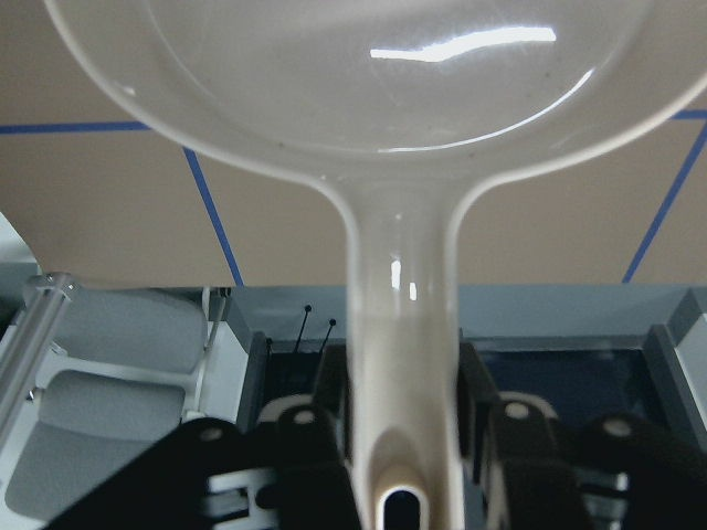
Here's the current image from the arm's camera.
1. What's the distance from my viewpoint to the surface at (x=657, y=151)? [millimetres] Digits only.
508
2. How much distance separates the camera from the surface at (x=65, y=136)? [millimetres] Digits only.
501
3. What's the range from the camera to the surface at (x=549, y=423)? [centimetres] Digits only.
10.5
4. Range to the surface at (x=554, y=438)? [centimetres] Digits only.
10.0
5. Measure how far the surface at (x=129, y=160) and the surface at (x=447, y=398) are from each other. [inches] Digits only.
19.3
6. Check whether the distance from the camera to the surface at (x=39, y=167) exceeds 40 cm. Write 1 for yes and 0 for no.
1
